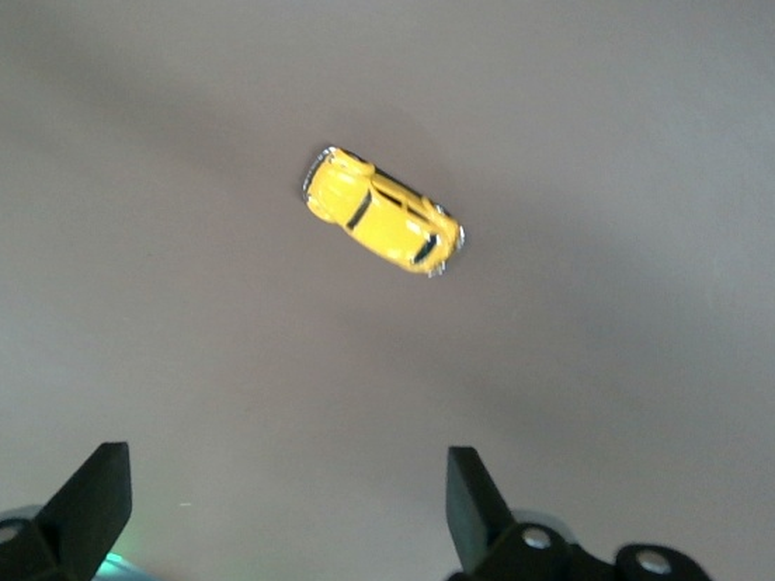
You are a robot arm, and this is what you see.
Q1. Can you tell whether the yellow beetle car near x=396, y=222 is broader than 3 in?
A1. no

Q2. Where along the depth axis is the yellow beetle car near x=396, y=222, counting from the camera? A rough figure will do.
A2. The depth of the yellow beetle car near x=396, y=222 is 14 in.

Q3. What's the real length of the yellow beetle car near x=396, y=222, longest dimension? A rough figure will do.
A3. The actual length of the yellow beetle car near x=396, y=222 is close to 4 in.

